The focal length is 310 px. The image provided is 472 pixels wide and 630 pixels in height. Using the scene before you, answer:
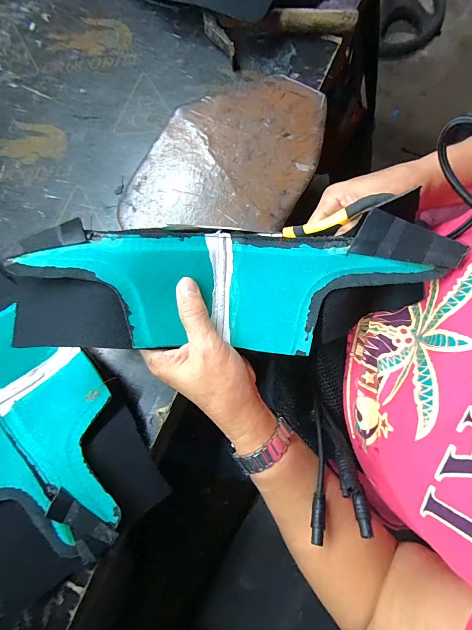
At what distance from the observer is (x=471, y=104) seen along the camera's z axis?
1.09 meters

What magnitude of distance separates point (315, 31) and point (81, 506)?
0.57m

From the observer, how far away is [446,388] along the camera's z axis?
0.18 m

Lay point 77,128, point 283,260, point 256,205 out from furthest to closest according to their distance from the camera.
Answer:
point 77,128 → point 256,205 → point 283,260

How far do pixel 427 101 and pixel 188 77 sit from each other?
1136mm

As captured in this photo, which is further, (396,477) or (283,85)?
(283,85)

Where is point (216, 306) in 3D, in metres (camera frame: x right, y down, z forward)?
(-0.016, -0.009, 0.266)

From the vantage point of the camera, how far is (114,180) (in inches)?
14.28

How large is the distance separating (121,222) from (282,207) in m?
0.17

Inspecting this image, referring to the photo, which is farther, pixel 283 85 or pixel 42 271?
pixel 283 85

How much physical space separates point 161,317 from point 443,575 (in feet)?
0.84

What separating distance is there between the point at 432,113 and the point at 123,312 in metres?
1.36

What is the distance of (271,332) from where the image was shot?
0.804 feet

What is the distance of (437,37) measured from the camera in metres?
1.14

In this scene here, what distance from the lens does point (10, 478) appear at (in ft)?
0.96

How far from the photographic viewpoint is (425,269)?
201mm

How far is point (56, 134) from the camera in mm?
375

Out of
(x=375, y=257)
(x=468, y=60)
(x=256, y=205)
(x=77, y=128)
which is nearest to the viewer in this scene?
(x=375, y=257)

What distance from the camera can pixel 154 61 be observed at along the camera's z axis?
0.38 metres

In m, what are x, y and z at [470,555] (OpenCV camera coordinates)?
(0.121, 0.123, 0.163)

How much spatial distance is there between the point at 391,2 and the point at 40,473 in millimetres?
1704

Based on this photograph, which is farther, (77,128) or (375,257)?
(77,128)

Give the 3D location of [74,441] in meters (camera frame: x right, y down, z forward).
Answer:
(-0.145, 0.113, 0.289)
